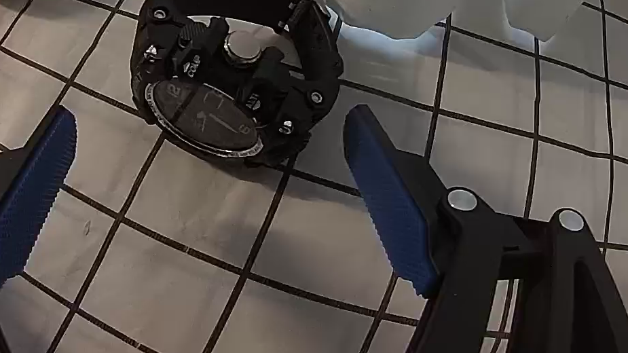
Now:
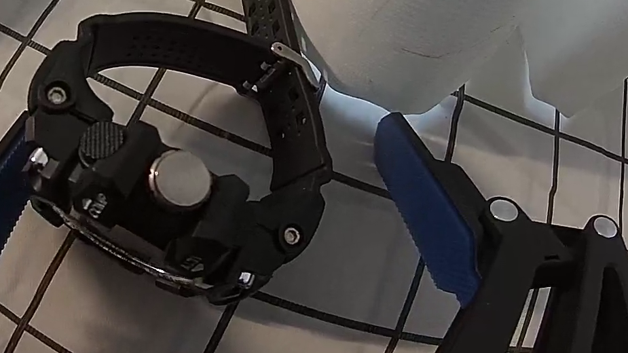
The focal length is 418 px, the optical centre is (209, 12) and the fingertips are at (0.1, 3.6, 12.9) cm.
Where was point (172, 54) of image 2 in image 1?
[227, 4]
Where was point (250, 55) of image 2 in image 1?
out of view
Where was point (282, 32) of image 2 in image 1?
out of view
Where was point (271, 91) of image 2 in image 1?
[299, 27]
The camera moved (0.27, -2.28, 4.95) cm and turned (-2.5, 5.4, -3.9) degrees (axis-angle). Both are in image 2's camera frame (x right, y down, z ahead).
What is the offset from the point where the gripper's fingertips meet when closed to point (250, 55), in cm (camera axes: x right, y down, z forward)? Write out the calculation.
In image 1: out of view, so can't triangulate
Estimated depth ≈ 11.0 cm
Right of the camera = (x − centre x) × depth ÷ focal length = (250 − 209) × 11.0 ÷ 418 = 1.1 cm
Down from the camera = (y − centre y) × depth ÷ focal length = (55 − 12) × 11.0 ÷ 418 = 1.1 cm
Offset = (right, down, depth) − fingertips = (1.1, 1.1, 11.0) − (0.1, 3.6, 12.9) = (1.0, -2.5, -1.9) cm
Between the fingers? no
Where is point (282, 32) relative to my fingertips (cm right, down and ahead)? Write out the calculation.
In image 1: out of view, so can't triangulate
Estimated depth ≈ 11.7 cm
Right of the camera = (x − centre x) × depth ÷ focal length = (282 − 209) × 11.7 ÷ 418 = 2.0 cm
Down from the camera = (y − centre y) × depth ÷ focal length = (32 − 12) × 11.7 ÷ 418 = 0.6 cm
Offset = (right, down, depth) − fingertips = (2.0, 0.6, 11.7) − (0.1, 3.6, 12.9) = (1.9, -3.0, -1.2) cm
Between the fingers? no
